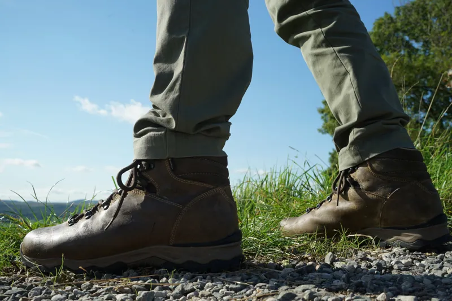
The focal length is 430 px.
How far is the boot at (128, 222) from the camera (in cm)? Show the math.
Edges: (22, 240), (242, 240)
True size: about 31.1 cm
Apparent size = 242 - 22 = 220 px
Distance = focal length * true size / apparent size = 430 * 31.1 / 220 = 60.8 cm
